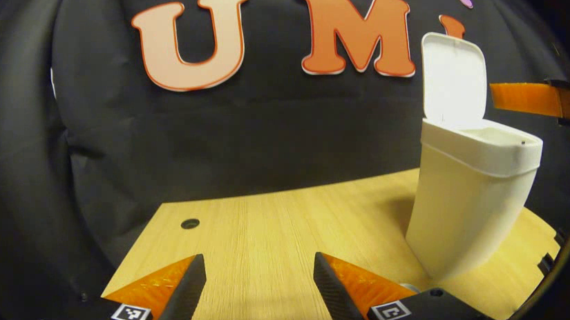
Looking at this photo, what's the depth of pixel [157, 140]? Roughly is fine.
501 millimetres

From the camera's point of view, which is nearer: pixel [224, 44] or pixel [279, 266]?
Pixel [279, 266]

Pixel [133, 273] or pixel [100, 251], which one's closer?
Pixel [133, 273]

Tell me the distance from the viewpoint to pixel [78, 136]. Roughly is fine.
411 millimetres

